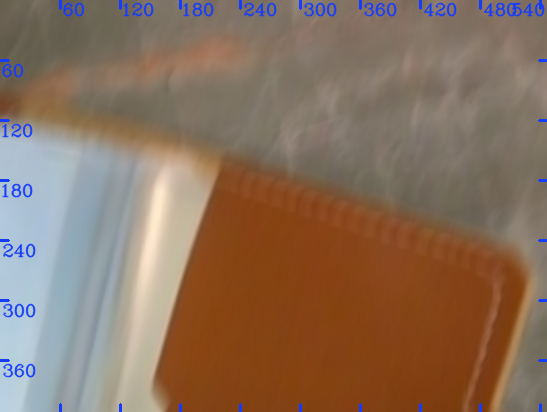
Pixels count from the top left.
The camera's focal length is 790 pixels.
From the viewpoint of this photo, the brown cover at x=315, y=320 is 14.1 cm away.
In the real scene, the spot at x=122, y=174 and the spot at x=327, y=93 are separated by 3.9 cm, point to point.
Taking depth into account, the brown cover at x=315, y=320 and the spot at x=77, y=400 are 4.4 cm apart.
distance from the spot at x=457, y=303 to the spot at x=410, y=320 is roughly 0.9 cm
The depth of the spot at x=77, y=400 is 14.4 cm.
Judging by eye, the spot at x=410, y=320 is 14.0 cm from the camera.
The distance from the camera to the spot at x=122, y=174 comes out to 14.1 cm.
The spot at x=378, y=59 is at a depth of 14.2 cm.
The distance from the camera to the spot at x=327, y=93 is 14.4 cm.
